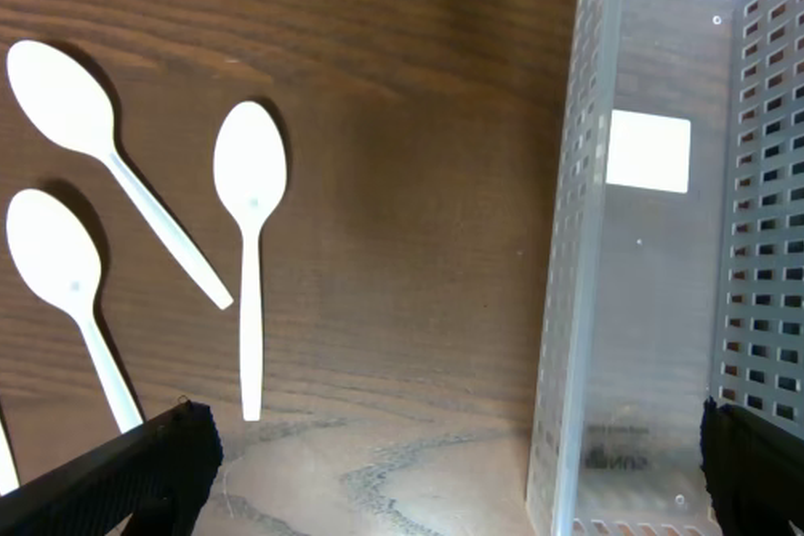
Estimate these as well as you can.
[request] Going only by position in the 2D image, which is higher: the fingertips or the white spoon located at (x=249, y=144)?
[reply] the white spoon located at (x=249, y=144)
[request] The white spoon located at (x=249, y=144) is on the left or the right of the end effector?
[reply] left
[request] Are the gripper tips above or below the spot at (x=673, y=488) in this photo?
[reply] above
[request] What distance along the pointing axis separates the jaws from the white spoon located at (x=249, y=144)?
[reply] 20.9 cm
